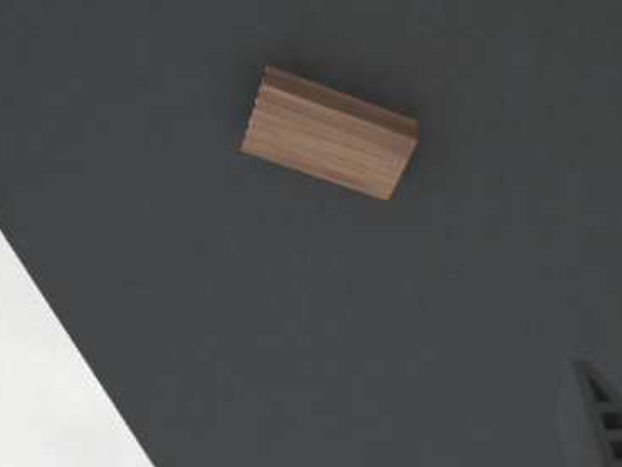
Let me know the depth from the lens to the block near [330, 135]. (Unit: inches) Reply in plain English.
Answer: Along the camera's viewing axis, the block near [330, 135] is 9 inches out.
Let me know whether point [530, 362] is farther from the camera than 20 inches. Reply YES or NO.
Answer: NO.
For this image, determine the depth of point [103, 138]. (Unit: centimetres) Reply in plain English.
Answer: From the viewpoint of this photo, point [103, 138] is 25 centimetres away.
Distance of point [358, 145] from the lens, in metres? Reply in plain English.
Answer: From where the picture was taken, point [358, 145] is about 0.23 metres away.
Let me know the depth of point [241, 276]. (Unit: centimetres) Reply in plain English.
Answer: Point [241, 276] is at a depth of 28 centimetres.
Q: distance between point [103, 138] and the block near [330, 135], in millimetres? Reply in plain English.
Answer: Between point [103, 138] and the block near [330, 135], the distance is 80 millimetres.
